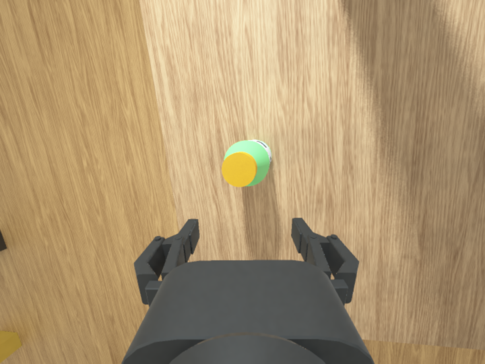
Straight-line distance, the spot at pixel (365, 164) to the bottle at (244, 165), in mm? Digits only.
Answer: 203
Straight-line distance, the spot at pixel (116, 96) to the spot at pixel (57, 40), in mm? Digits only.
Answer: 426
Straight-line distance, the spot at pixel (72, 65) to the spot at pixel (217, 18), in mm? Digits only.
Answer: 1247
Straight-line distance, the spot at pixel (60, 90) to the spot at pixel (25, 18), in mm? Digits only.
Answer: 388
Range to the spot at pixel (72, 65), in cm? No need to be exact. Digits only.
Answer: 105
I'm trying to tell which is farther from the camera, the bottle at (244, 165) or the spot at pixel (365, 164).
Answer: spot at pixel (365, 164)
